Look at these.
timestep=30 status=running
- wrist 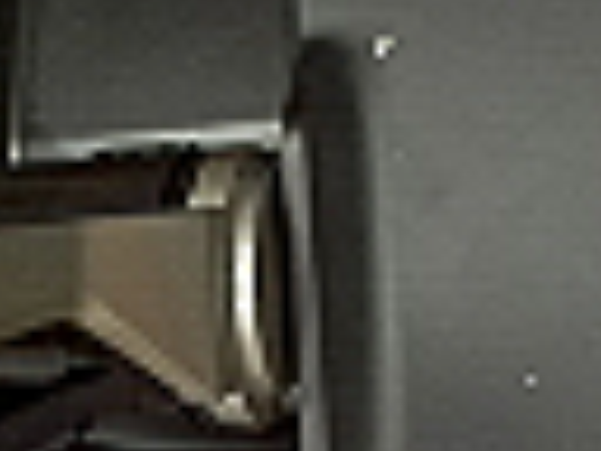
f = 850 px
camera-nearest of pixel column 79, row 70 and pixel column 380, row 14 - Pixel column 380, row 14.
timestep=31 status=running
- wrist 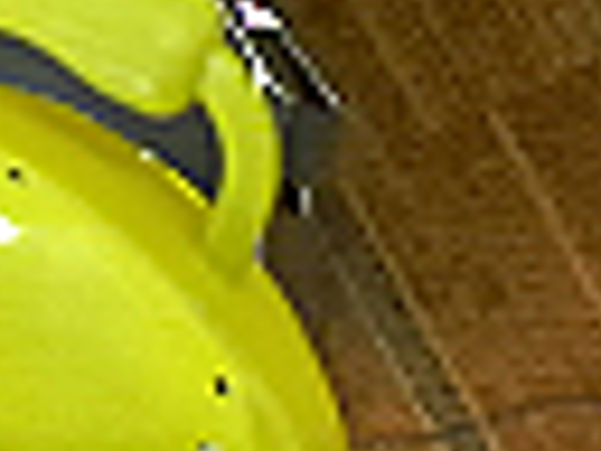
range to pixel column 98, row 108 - 27.7 inches.
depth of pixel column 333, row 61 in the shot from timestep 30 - 15.8 inches.
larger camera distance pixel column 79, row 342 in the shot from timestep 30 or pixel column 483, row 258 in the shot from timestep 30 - Pixel column 483, row 258 in the shot from timestep 30.
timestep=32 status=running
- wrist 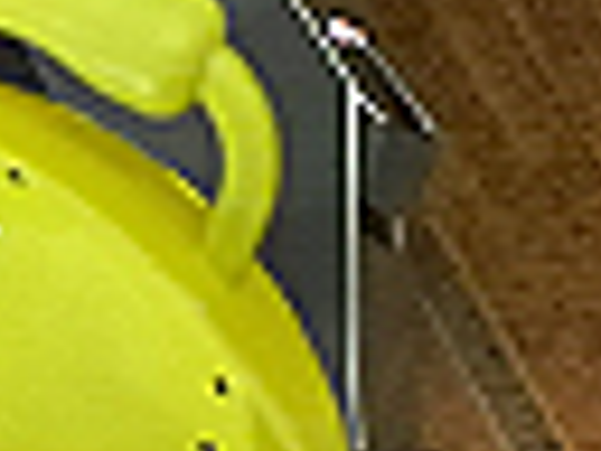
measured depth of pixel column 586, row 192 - 36.9 inches.
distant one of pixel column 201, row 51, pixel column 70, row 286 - Pixel column 70, row 286.
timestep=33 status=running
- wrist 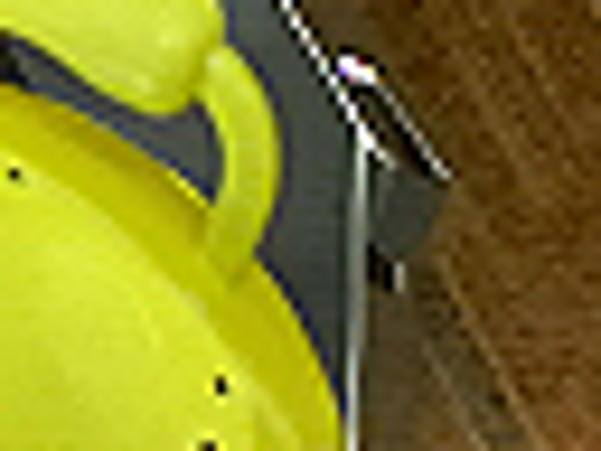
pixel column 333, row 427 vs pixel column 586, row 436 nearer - Pixel column 333, row 427.
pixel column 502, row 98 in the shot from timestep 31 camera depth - 38.4 inches.
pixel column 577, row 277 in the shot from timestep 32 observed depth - 37.8 inches.
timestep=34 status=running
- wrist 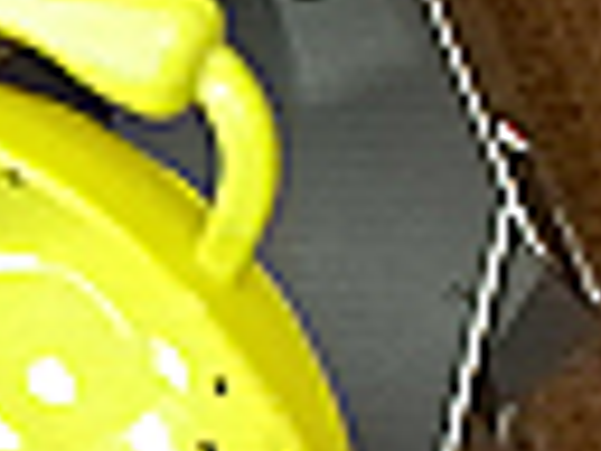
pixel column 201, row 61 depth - 5.0 inches.
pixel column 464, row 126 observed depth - 19.3 inches.
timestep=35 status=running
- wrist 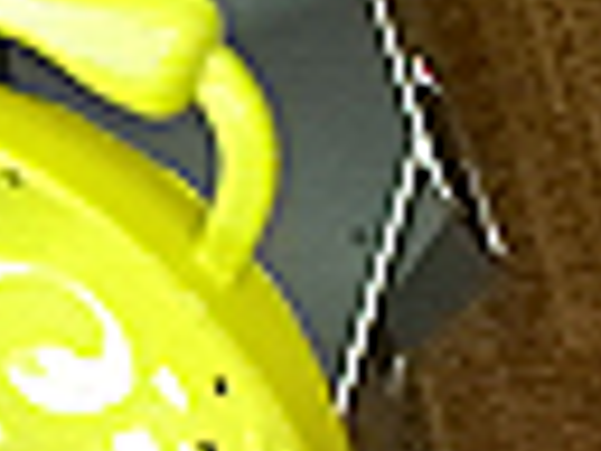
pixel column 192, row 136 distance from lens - 19.1 inches.
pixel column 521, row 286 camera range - 29.3 inches.
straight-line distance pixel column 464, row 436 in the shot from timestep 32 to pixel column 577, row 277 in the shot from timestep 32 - 8.9 inches.
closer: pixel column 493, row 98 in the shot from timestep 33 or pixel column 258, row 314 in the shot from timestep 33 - Pixel column 258, row 314 in the shot from timestep 33.
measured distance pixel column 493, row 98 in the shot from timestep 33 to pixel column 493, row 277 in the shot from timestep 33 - 7.4 inches.
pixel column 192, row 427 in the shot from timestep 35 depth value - 5.8 inches.
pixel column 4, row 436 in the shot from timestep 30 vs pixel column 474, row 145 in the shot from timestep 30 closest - Pixel column 4, row 436 in the shot from timestep 30.
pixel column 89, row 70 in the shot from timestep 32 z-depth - 4.7 inches.
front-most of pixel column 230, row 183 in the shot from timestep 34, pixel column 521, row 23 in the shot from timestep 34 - Pixel column 230, row 183 in the shot from timestep 34.
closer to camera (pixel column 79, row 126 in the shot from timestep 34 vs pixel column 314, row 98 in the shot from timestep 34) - Pixel column 79, row 126 in the shot from timestep 34.
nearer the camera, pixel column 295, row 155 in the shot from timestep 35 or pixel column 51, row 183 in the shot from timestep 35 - Pixel column 51, row 183 in the shot from timestep 35.
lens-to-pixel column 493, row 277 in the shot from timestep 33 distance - 37.1 inches.
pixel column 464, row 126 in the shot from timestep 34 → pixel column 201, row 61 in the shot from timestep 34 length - 14.9 inches.
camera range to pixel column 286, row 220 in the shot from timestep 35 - 18.0 inches.
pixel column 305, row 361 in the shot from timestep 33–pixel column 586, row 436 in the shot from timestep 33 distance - 36.0 inches.
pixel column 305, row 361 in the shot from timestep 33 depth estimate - 4.5 inches.
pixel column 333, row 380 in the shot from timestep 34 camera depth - 19.5 inches.
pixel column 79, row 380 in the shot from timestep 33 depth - 5.7 inches.
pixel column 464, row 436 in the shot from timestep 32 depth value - 40.6 inches.
